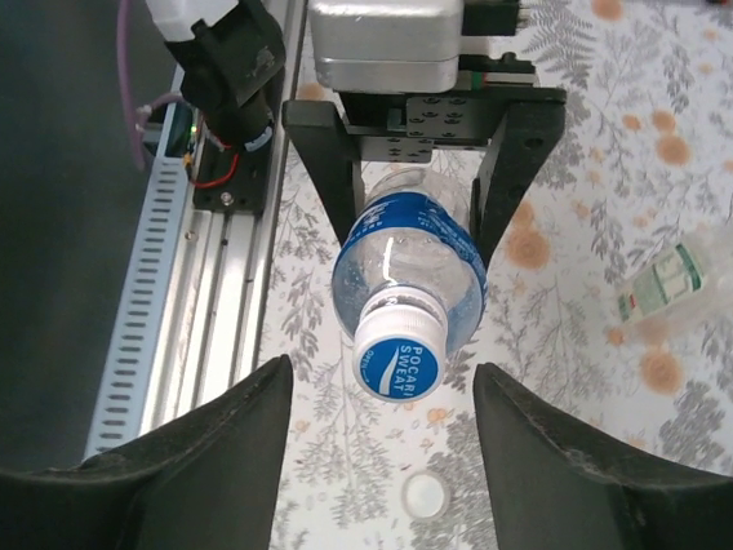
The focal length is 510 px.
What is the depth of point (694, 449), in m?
0.458
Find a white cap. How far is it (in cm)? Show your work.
Position in the image: (399, 336)
Opposite edges: (400, 287), (400, 402)
Apparent size = 402 − 287 = 115 px
True size ≈ 3.8 cm
Depth = focal length × true size ÷ apparent size = 510 × 3.8 ÷ 115 = 16.9 cm
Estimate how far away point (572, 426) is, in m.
0.095
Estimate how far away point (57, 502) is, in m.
0.046
